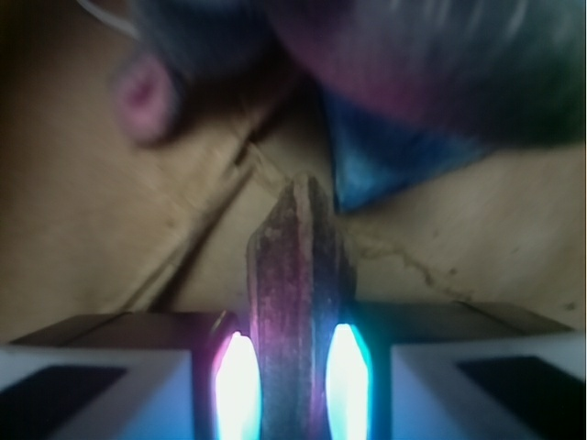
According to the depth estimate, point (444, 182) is 2.7 in from the camera.
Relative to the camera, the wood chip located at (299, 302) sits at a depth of 2.4 in.
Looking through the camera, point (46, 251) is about 3.0 in away.
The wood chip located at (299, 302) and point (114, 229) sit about 1.9 in from each other.
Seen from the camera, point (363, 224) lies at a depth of 2.8 in.
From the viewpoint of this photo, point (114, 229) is 2.9 in away.
